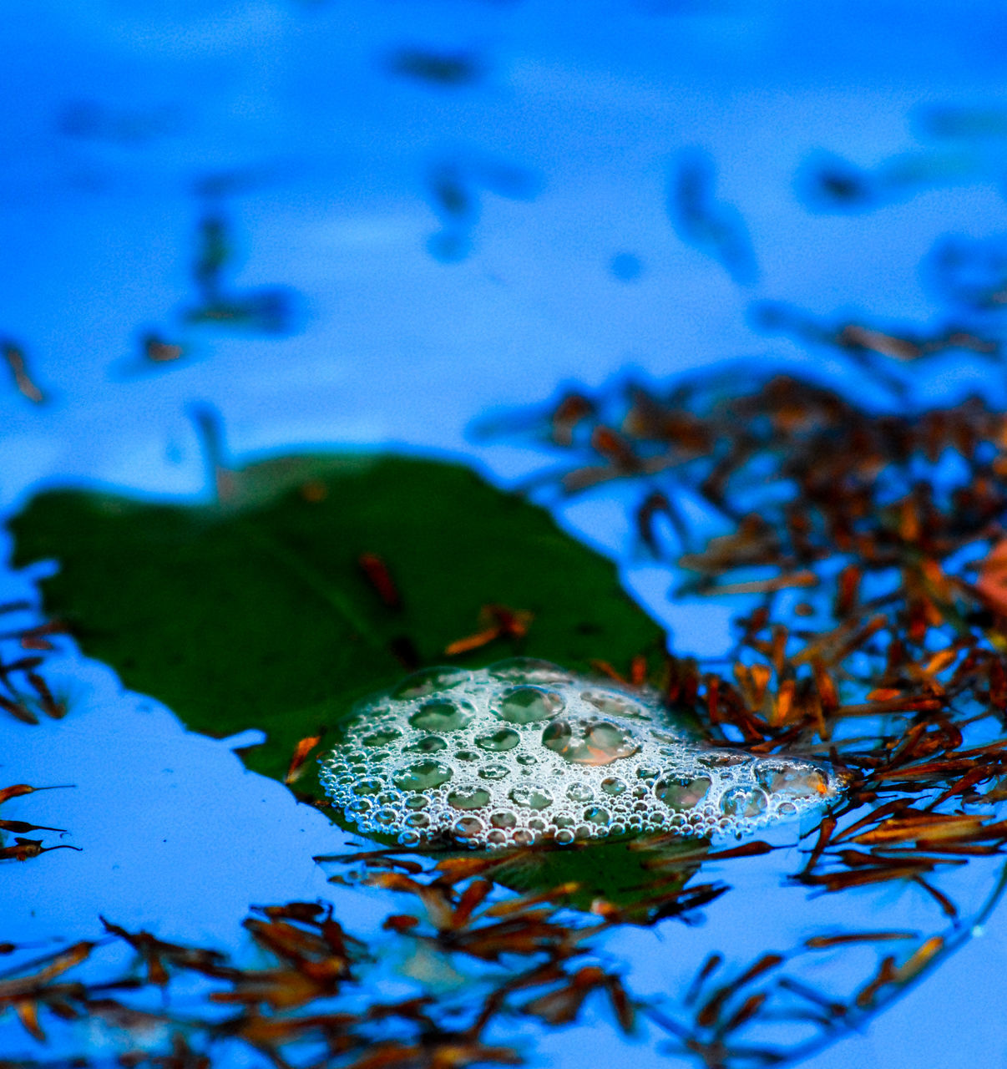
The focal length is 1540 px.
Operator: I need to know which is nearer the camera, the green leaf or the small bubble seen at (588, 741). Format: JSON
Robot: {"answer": "small bubble"}
